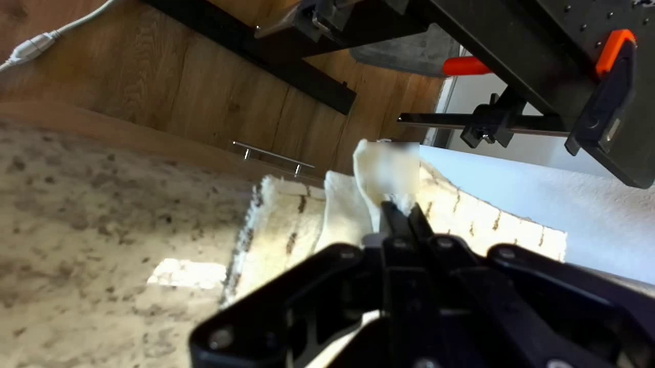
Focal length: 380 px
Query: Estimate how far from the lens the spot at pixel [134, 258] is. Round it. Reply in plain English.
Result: The picture puts the spot at pixel [134, 258] at a depth of 14 cm.
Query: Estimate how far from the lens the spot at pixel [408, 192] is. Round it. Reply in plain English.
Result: The picture puts the spot at pixel [408, 192] at a depth of 17 cm.
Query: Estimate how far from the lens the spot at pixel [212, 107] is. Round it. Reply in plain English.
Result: The picture puts the spot at pixel [212, 107] at a depth of 103 cm.
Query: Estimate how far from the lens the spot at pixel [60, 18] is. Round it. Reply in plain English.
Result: The picture puts the spot at pixel [60, 18] at a depth of 86 cm.
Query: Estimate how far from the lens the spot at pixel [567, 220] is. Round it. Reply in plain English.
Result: The picture puts the spot at pixel [567, 220] at a depth of 75 cm.
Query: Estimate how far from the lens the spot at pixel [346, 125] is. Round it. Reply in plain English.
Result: The picture puts the spot at pixel [346, 125] at a depth of 122 cm.
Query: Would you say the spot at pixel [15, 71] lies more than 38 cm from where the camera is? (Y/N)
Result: Y
